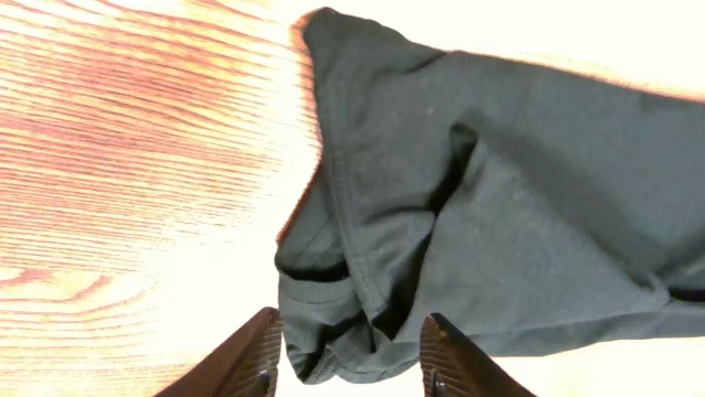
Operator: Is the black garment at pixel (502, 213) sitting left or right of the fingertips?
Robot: right
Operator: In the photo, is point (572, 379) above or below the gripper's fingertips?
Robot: below
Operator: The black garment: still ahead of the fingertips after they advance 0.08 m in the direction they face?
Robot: yes
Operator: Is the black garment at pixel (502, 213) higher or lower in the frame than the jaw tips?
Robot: higher
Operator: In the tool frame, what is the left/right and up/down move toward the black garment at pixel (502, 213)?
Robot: right by 0.094 m; down by 0.034 m
